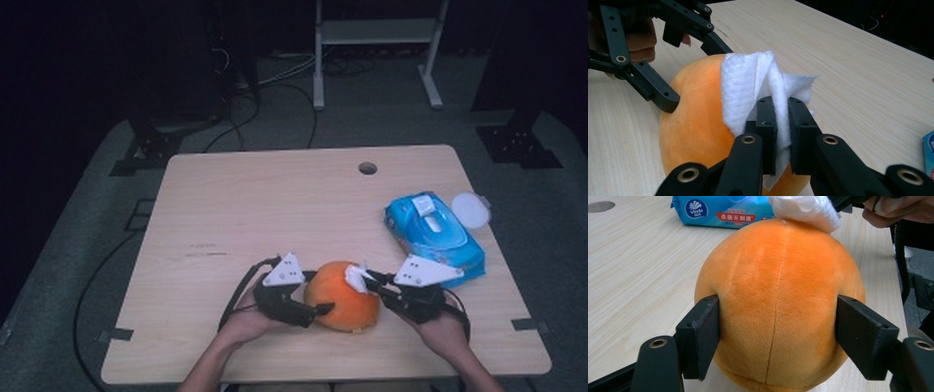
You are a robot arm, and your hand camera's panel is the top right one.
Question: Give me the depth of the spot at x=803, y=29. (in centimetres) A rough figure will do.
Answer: about 44 centimetres

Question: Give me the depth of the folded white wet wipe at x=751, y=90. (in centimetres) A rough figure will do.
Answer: about 10 centimetres

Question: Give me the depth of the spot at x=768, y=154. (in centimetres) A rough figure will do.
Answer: about 7 centimetres

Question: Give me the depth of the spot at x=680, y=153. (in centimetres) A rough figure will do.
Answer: about 10 centimetres

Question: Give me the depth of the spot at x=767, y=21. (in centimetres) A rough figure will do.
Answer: about 46 centimetres

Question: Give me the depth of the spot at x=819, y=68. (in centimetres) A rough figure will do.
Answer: about 33 centimetres

